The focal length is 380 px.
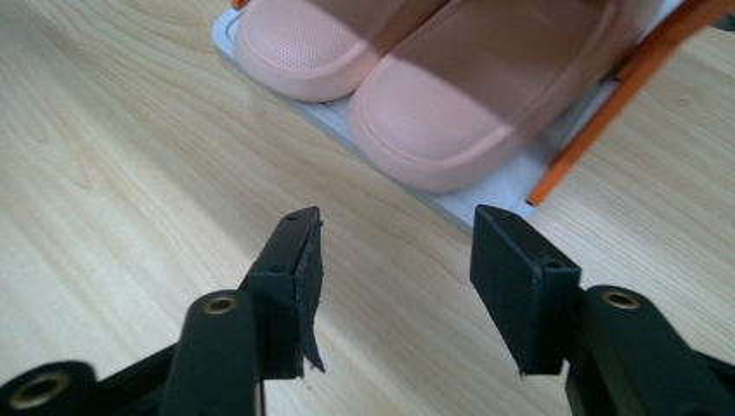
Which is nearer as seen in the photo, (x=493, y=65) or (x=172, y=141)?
(x=493, y=65)

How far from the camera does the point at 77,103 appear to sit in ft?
0.821

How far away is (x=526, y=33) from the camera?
8.33 inches

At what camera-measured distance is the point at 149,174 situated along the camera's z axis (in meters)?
0.231

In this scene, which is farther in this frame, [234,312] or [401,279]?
[401,279]

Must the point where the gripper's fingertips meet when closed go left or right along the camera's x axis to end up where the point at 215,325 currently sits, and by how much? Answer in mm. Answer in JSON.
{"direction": "left", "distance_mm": 34}

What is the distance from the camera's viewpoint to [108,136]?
241 mm

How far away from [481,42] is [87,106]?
0.835ft

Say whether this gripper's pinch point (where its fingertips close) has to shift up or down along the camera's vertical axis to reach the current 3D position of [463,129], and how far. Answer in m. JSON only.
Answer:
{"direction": "up", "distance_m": 0.046}

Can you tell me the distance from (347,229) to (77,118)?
19.6 centimetres

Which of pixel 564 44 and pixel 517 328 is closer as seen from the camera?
pixel 517 328

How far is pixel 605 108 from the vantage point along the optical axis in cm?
17.0

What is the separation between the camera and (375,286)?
0.205 metres

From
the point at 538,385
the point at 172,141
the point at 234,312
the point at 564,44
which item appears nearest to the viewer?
the point at 234,312

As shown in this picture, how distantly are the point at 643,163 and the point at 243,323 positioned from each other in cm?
25.6

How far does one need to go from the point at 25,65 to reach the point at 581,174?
37.9cm

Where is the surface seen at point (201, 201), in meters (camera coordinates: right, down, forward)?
(-0.098, -0.003, 0.224)

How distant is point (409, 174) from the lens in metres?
0.190

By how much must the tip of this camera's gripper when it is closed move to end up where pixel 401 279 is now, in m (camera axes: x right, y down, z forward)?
(0.010, 0.033, 0.094)

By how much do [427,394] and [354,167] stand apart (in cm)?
13.1

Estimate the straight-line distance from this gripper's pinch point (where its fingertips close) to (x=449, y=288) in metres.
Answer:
0.106

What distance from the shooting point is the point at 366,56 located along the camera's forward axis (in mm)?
219

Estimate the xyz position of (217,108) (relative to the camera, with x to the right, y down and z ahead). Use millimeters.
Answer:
(-98, -65, 247)

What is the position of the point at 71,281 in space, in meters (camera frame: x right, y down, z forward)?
(-0.165, 0.041, 0.209)

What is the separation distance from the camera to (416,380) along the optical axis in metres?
0.189

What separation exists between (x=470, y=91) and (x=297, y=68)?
9.6 centimetres

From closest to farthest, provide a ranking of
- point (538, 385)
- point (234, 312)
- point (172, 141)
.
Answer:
point (234, 312) → point (538, 385) → point (172, 141)
